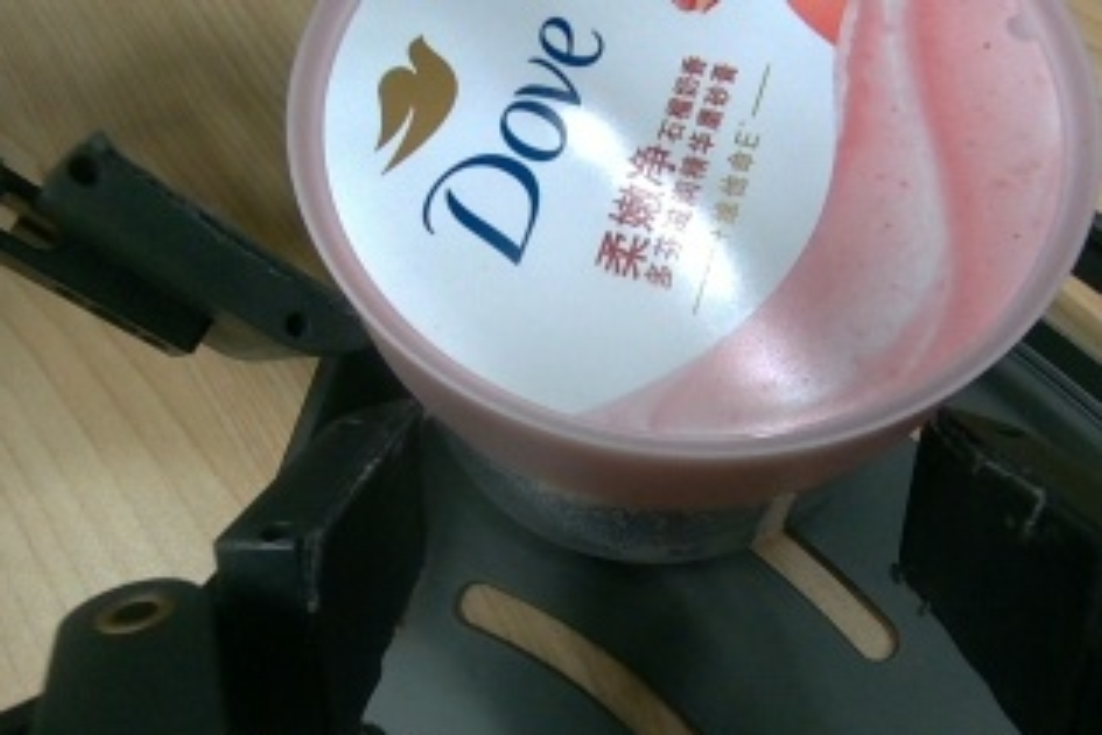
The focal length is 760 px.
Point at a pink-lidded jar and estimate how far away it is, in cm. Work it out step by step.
Position in the image: (697, 222)
Opposite edges: (327, 260), (1072, 260)
Span in pixels = 1072 - 327 = 745 px
Actual span ≈ 8.4 cm
Distance = focal length × actual span / span in pixels = 760 × 8.4 / 745 = 8.6 cm
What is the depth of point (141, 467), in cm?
15.3
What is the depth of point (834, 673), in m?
0.14
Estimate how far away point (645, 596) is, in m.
0.14
